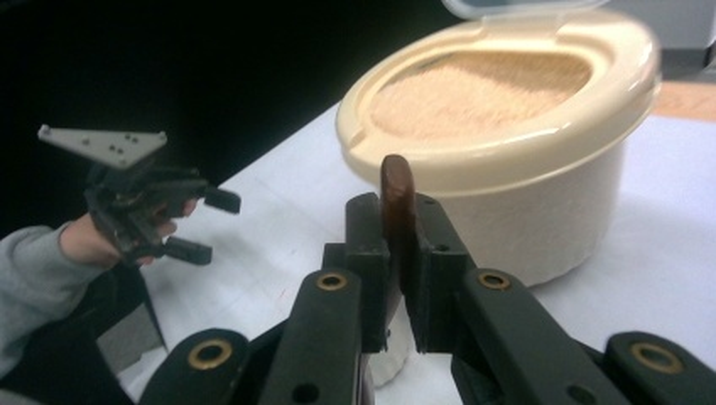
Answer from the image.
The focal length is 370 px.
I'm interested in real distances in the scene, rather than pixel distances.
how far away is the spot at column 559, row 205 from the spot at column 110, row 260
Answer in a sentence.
The real-world distance between the spot at column 110, row 260 and the spot at column 559, row 205 is approximately 0.409 metres.

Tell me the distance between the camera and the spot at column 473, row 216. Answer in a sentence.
The camera sees the spot at column 473, row 216 at a depth of 0.216 metres.

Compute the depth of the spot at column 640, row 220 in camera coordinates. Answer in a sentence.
The camera is separated from the spot at column 640, row 220 by 0.287 metres.

